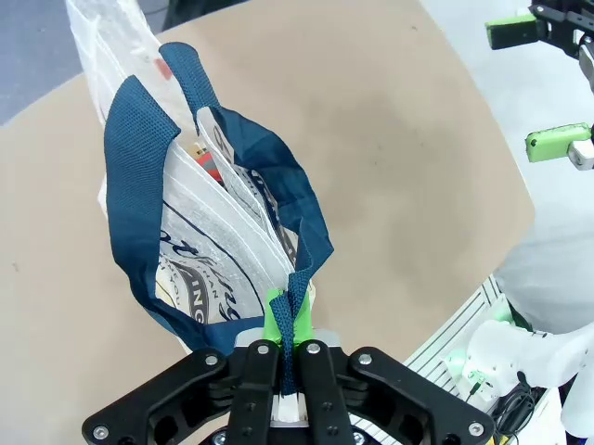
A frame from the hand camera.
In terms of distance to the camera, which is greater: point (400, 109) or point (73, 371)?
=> point (400, 109)
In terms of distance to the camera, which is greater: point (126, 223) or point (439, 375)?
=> point (439, 375)
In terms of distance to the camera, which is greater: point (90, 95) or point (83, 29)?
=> point (90, 95)
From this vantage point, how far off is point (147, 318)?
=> approximately 370mm
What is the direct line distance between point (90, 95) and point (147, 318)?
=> approximately 296mm
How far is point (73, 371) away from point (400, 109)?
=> approximately 603mm
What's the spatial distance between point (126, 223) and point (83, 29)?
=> approximately 116mm
